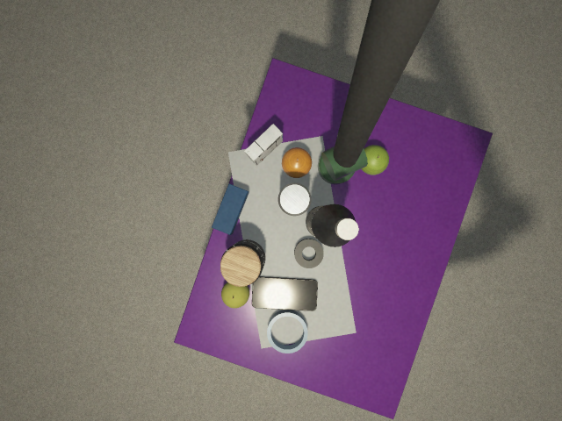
Give me the range from the camera to the block at pixel (230, 209).
Its depth is about 70.7cm.

what's the real distance the block at pixel (230, 209) to pixel (421, 28)
~53.0cm

distance camera the bottle at pixel (329, 224)
Estimated at 50.3cm.

what's the gap in depth from the jar at pixel (242, 263) to pixel (240, 141)
Close to 78.1cm.

Taking pixel (301, 171) as the closer one, how much farther is pixel (54, 300)?
It's 72.6cm deeper.

Would you say pixel (225, 296) is behind pixel (344, 134), depth-wise, from the camera's view?
yes

